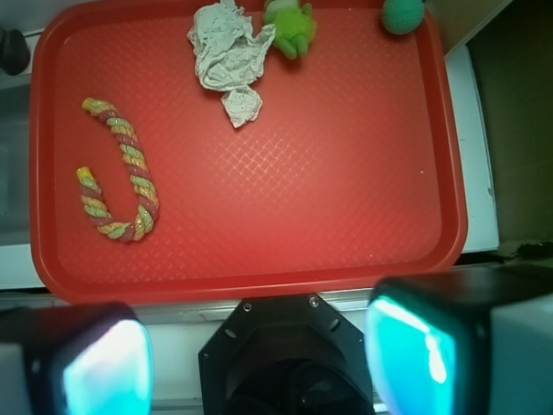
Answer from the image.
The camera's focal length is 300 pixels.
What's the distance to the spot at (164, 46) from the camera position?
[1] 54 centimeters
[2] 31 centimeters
2
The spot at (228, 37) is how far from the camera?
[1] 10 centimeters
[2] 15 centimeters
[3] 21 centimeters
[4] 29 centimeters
4
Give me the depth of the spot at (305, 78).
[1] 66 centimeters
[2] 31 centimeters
2
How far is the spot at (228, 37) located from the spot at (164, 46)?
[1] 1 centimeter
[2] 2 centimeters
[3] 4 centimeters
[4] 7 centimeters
4
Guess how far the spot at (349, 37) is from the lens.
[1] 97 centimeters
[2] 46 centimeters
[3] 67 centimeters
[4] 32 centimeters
4
